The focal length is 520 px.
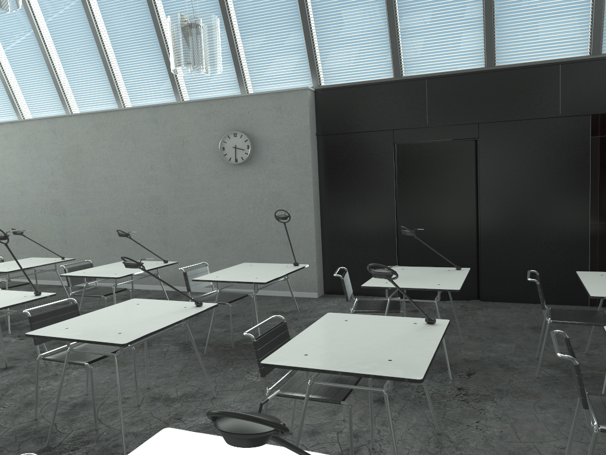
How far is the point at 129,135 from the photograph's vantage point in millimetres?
7236

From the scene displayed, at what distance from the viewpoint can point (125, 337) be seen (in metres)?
2.75

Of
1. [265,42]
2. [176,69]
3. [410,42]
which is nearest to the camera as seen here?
[176,69]

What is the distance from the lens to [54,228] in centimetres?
794

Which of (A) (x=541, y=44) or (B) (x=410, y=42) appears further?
(B) (x=410, y=42)

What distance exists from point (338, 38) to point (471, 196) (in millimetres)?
2378

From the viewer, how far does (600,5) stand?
5.06m

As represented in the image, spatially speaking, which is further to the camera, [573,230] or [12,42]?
[12,42]

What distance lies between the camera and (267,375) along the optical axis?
154 inches

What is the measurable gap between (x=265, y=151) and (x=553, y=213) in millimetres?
3338

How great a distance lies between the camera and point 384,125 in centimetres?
610

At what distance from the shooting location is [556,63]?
17.6 ft

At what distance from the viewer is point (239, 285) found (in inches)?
269

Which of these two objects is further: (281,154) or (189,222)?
(189,222)

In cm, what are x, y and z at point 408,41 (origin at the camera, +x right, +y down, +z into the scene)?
(117, -207, 584)

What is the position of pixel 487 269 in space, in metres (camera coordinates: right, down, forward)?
(2.06, 0.47, 5.85)

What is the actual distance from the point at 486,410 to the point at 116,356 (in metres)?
2.20

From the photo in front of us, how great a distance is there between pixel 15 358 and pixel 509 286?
4.96 m

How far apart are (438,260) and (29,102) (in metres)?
6.52

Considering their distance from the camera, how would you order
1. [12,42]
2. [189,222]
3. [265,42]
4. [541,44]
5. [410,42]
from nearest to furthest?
[541,44] → [410,42] → [265,42] → [189,222] → [12,42]

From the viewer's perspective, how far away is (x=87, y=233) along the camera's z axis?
25.3 ft

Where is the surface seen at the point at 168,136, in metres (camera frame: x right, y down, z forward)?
(-1.79, -1.21, 6.99)

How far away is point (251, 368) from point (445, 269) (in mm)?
1779
